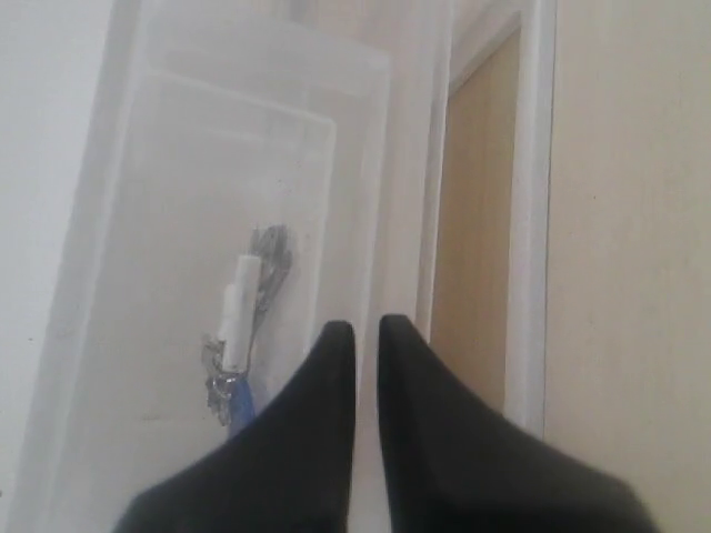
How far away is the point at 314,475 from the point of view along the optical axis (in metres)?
0.061

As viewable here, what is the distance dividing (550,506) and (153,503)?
39mm

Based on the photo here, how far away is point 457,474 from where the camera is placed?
0.059 meters

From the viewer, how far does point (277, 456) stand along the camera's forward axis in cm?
6.5

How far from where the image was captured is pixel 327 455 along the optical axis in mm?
66

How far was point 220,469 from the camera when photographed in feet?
0.210

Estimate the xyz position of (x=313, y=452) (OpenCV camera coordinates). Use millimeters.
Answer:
(-5, 26, 67)

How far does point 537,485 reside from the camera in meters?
0.056

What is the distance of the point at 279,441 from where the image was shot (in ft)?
0.229

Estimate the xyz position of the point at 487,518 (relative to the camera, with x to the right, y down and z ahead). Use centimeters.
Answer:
(1.2, 2.5, 4.9)

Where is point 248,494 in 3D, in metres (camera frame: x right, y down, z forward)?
(-0.011, 0.025, 0.055)

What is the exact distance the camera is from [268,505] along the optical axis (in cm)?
5.2

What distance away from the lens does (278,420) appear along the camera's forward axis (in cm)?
7.8
